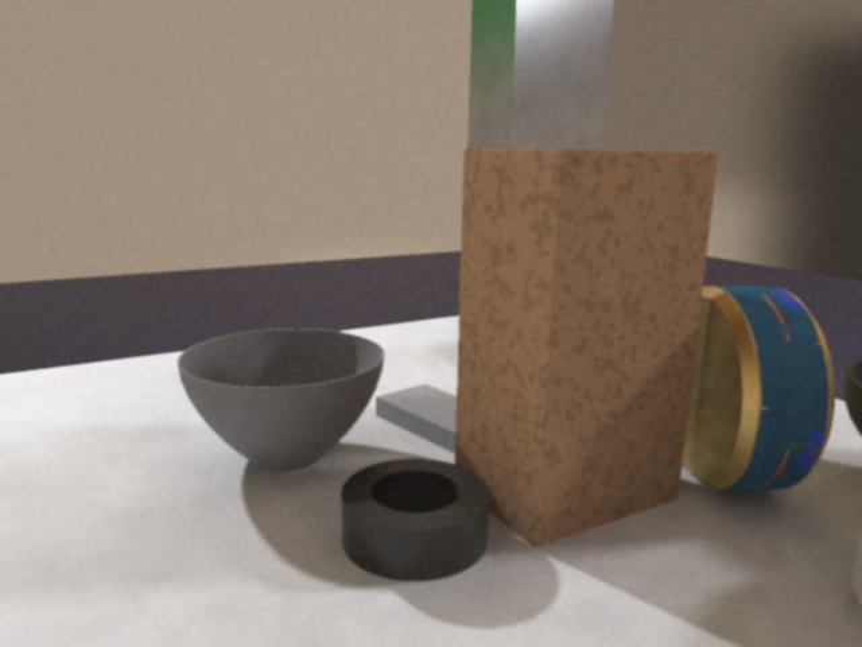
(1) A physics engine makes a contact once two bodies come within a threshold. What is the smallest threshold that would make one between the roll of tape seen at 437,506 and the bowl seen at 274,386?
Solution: 1in.
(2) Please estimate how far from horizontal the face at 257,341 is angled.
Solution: 80 deg.
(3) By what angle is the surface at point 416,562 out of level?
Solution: 90 deg.
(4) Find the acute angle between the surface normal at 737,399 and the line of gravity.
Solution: 90 deg.
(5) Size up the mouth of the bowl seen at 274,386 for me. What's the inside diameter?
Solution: 3in.
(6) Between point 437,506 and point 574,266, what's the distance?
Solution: 4in.
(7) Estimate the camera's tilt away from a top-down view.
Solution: 76 deg.
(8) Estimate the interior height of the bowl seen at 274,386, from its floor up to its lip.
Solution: 2in.
